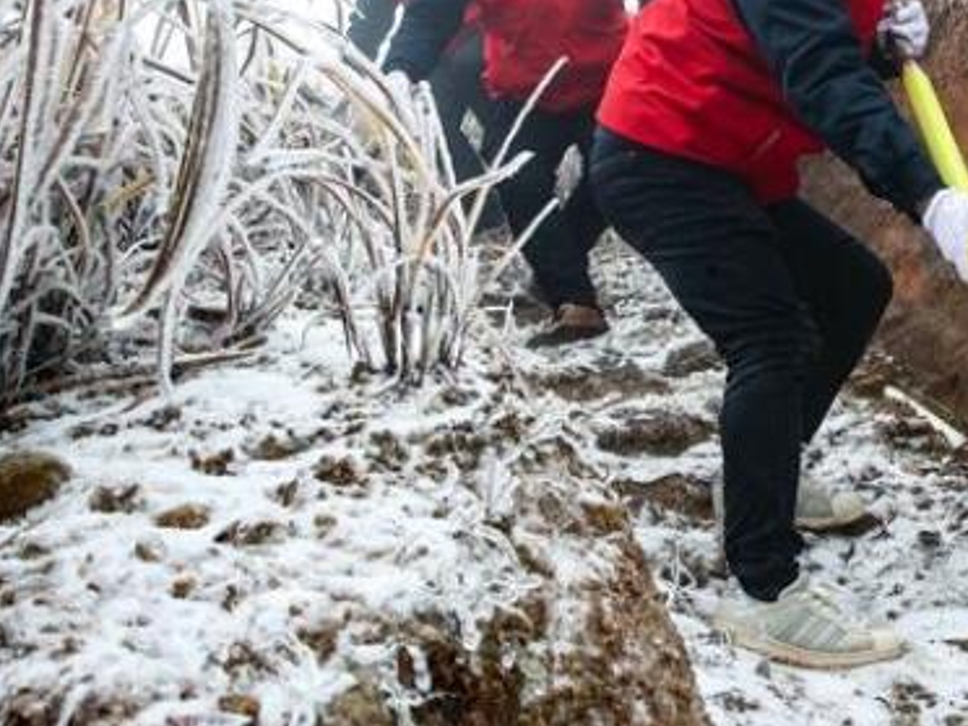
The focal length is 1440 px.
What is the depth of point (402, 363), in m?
1.385
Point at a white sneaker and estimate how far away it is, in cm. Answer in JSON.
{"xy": [802, 628], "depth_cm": 212.5}
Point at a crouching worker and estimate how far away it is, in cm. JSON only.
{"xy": [742, 141], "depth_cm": 231.6}
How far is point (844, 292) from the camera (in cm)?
248.5
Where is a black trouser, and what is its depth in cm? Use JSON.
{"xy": [753, 326], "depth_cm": 223.8}
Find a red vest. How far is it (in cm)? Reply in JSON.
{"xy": [714, 48], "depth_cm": 226.9}
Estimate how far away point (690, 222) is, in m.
2.285
